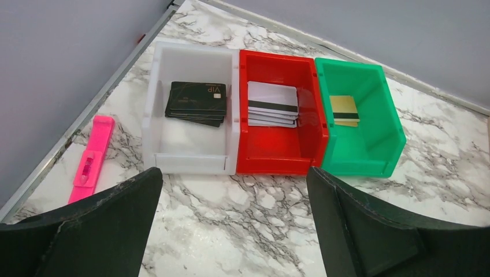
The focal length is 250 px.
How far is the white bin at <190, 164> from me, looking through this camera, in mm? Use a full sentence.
In camera coordinates, the white bin at <190, 164> has a depth of 332 millimeters.

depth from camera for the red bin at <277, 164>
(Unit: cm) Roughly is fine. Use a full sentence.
The distance between the lens and the red bin at <277, 164> is 35 centimeters.

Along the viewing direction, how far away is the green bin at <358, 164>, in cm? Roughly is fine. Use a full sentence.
In this image, the depth of the green bin at <358, 164> is roughly 37 centimeters.

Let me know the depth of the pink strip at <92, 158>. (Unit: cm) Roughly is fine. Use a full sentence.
Seen from the camera, the pink strip at <92, 158> lies at a depth of 34 centimeters.

